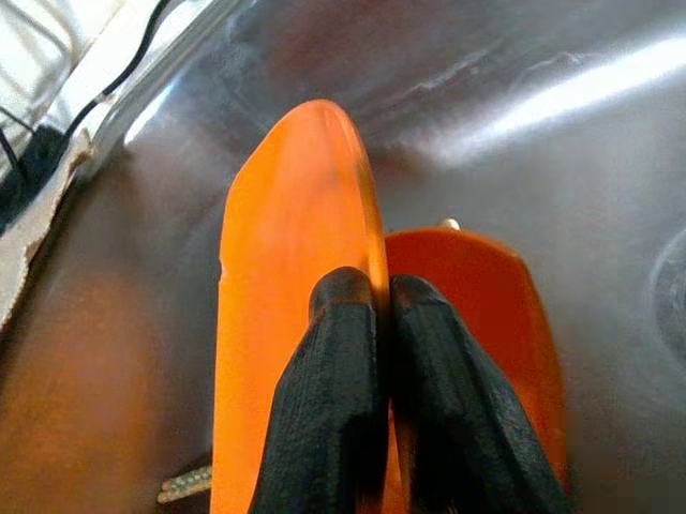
Operator: Estimate how far from the lens the point at [474, 150] is. Round it. Reply in plain English.
Robot: Maybe 30cm.
Operator: From the camera's point of view, is the point at [584, 132] or the point at [283, 251] farther away? Reply in plain English.
Robot: Looks like the point at [584, 132].
Operator: Give me the range from the camera to the point at [448, 202]. Round it. Reply in plain English.
Robot: 30cm from the camera.
Operator: Checking: how far is the point at [659, 65] from the point at [144, 159]? Round it. Reply in plain English.
Robot: roughly 34cm
